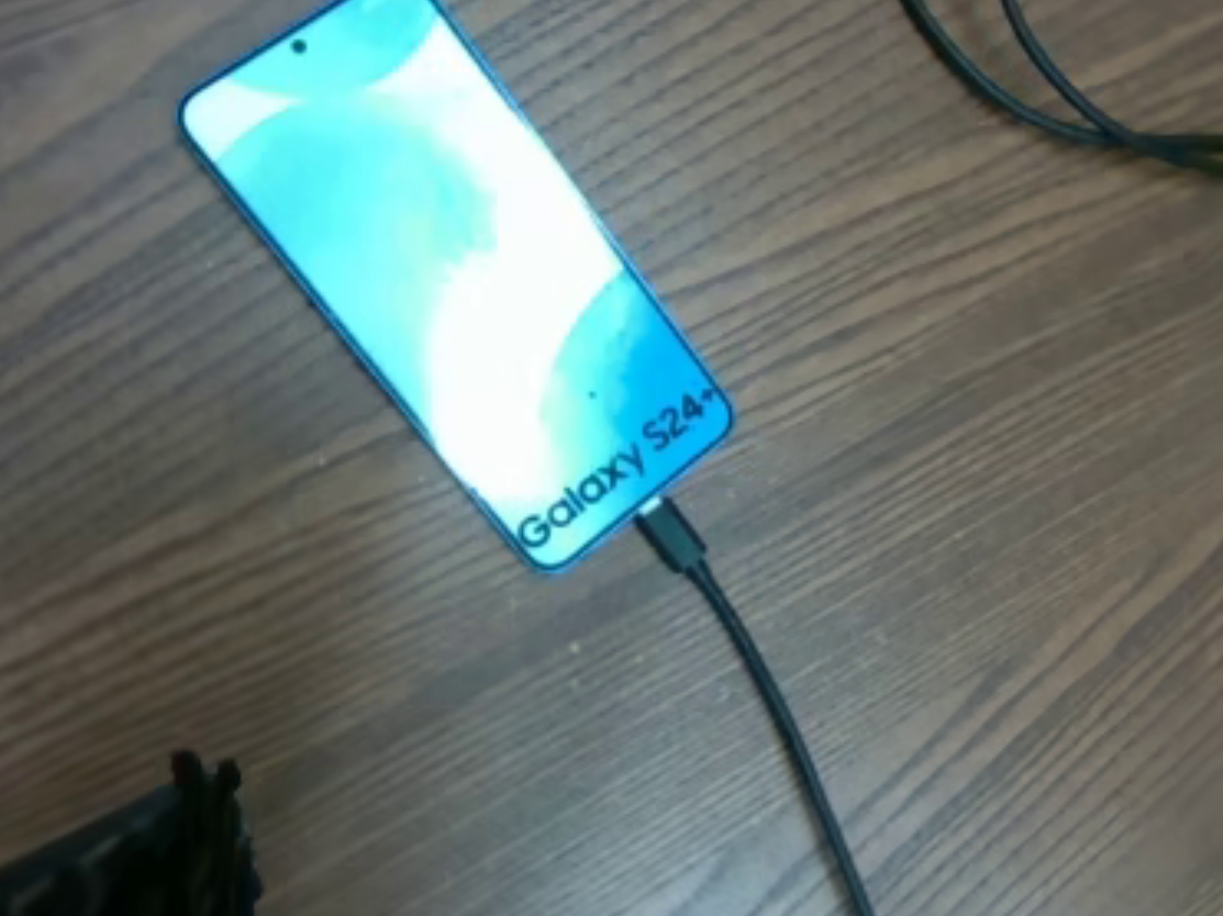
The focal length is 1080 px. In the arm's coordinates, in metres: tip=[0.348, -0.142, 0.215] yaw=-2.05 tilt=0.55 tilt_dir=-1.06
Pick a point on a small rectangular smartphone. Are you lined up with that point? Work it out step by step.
Small rectangular smartphone: pixel (360, 136)
Going straight down, the gripper lands at: (508, 567)
Gap right in the image: about -0.041 m
Gap up in the image: about 0.116 m
Image right, in the arm's axes = (cos(yaw), sin(yaw)) = (cos(-2.05), sin(-2.05)) = (-0.461, -0.887)
Image up, in the arm's axes = (-sin(yaw), cos(yaw)) = (0.887, -0.461)
Move = gap right * image right + gap up * image up = -0.041 * (-0.461, -0.887) + 0.116 * (0.887, -0.461) = (0.122, -0.017) m
New position = tip + move = (0.348, -0.142) + (0.122, -0.017) = (0.470, -0.159) m
Distance to move = sqrt(0.122^2 + (-0.017)^2) = 0.123 m
Lined up (within 0.02 m)? 0.123 >= 0.02, so no
